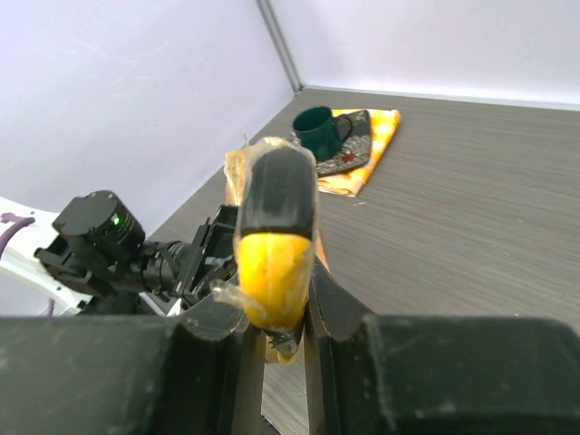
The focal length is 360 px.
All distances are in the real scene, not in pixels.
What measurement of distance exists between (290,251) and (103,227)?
0.30m

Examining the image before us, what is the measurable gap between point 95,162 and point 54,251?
1.531ft

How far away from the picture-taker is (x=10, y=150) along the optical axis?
676 millimetres

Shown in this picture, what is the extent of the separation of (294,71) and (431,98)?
453mm

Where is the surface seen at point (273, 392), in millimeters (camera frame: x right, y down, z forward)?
(-25, 244, 490)

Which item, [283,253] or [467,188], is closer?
[283,253]

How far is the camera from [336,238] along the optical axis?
2.061 ft

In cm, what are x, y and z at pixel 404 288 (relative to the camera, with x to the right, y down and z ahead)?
(16.6, 10.4, 51.8)

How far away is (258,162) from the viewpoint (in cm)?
7.5

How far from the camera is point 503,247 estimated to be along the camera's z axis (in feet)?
1.64

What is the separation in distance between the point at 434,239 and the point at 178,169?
660mm

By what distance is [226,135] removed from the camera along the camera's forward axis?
995mm

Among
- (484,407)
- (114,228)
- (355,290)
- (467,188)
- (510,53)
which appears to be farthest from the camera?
(510,53)

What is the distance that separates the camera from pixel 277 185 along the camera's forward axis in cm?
7.2

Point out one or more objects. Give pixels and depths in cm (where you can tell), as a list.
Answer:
- box (234, 172)
- cutter (276, 236): 6.9 cm
- cup (317, 130): 69.8 cm

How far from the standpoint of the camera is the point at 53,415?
28 millimetres

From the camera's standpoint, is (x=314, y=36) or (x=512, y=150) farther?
(x=314, y=36)

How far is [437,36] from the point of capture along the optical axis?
0.70 metres
